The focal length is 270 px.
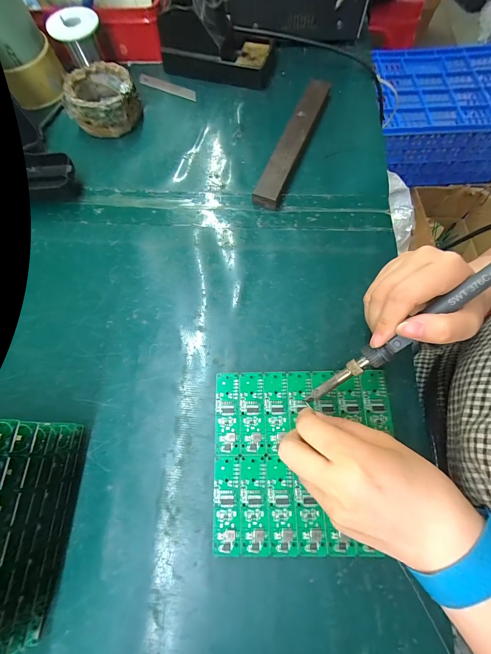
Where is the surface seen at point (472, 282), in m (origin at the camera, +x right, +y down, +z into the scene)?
(0.153, -0.030, 0.181)

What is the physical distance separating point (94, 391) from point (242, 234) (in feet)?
0.74

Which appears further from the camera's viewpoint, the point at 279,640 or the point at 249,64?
the point at 249,64

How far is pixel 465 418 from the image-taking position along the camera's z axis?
18.3 centimetres

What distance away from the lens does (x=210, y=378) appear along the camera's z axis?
0.847 feet

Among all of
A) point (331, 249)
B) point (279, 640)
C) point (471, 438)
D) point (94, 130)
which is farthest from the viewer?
point (94, 130)

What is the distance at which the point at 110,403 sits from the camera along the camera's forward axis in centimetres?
25.3

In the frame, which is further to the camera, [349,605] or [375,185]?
[375,185]

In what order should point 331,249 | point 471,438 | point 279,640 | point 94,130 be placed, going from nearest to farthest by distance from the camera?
point 471,438, point 279,640, point 331,249, point 94,130

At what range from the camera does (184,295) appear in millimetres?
287

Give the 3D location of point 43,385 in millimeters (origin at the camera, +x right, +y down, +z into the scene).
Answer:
(-195, 56, 260)

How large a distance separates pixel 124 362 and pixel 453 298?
28.0cm

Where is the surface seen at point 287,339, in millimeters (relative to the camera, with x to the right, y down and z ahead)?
(42, 13, 267)

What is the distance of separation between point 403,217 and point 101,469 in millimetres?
931

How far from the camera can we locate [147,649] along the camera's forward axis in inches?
7.71

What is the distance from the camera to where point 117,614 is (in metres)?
0.20

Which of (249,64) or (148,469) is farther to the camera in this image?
(249,64)

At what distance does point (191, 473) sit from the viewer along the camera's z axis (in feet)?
0.76

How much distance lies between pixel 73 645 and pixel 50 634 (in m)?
0.02

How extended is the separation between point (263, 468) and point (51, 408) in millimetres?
203

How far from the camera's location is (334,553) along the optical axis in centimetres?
20.1

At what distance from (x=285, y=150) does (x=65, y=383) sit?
14.00 inches

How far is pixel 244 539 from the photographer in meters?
0.20
